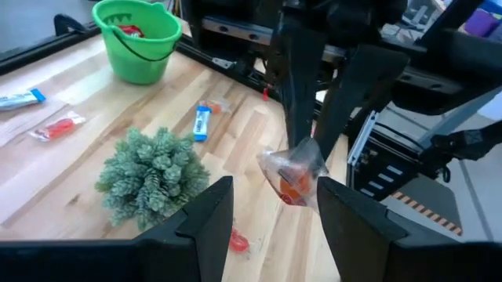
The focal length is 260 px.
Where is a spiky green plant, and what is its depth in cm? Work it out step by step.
Location: (154, 176)
Edge pixels: (103, 193), (195, 154)
Apparent size = sqrt((195 - 103)^2 + (193 - 154)^2) = 100 px
Physical size ≈ 12.6 cm
Depth = focal length * physical size / apparent size = 260 * 12.6 / 100 = 32.8 cm
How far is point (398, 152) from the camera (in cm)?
73.0
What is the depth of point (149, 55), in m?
0.500
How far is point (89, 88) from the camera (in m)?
0.523
